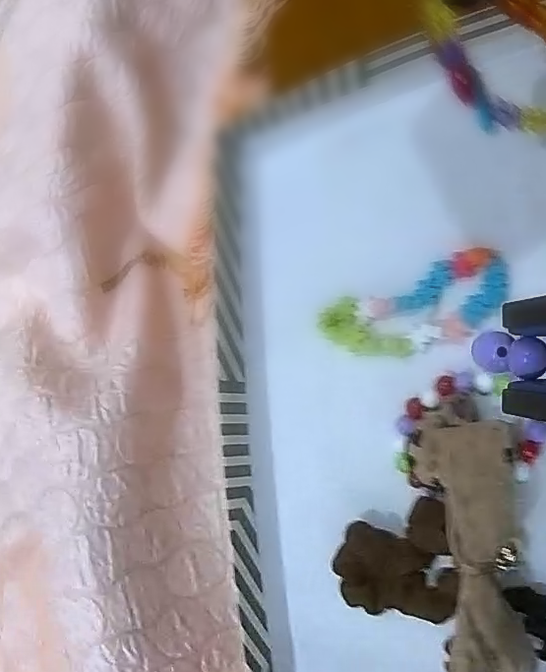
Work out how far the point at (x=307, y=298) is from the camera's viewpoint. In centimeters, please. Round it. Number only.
32

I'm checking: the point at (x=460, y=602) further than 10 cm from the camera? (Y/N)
Y

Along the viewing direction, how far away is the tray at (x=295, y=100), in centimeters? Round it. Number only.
31

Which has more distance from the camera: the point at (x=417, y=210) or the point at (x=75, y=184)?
point at (x=75, y=184)

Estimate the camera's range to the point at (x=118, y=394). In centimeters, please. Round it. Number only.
33

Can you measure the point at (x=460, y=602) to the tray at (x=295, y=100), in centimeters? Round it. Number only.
26

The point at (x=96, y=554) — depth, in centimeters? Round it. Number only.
29

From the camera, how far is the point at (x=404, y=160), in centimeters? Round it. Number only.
30

